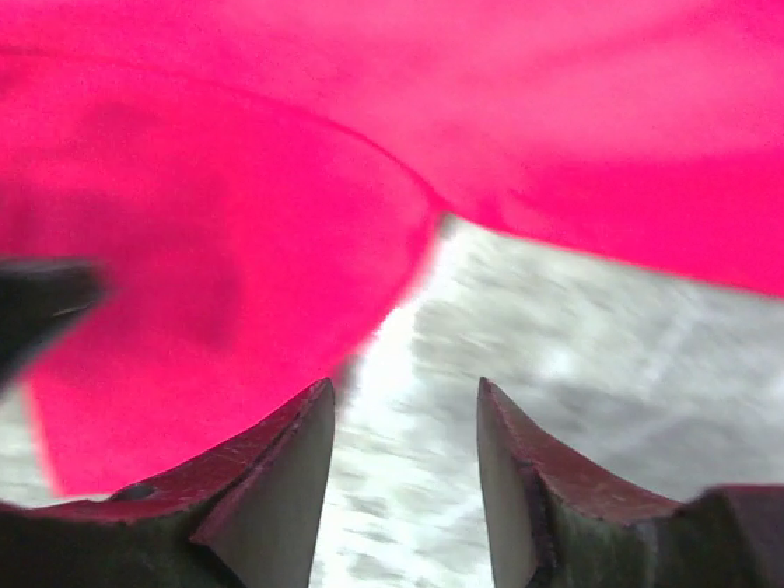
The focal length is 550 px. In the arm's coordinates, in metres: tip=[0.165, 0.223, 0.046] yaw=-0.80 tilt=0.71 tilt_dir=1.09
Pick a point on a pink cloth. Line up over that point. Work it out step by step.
Pink cloth: at (258, 157)
Where the gripper would land: (438, 361)
Error right in the picture ≈ -0.060 m
Error up in the picture ≈ 0.067 m
Picture right, in the arm's axes = (cos(yaw), sin(yaw)) = (cos(-0.80), sin(-0.80)) = (0.697, -0.717)
Picture up, in the arm's axes = (-sin(yaw), cos(yaw)) = (0.717, 0.697)
Move = error right * picture right + error up * picture up = -0.060 * (0.697, -0.717) + 0.067 * (0.717, 0.697) = (0.006, 0.090) m
Goal = tip + move = (0.165, 0.223) + (0.006, 0.090) = (0.171, 0.313) m
Distance to move = sqrt(0.006^2 + 0.090^2) = 0.090 m
Already lined up (within 0.02 m)? 0.090 >= 0.02, so no
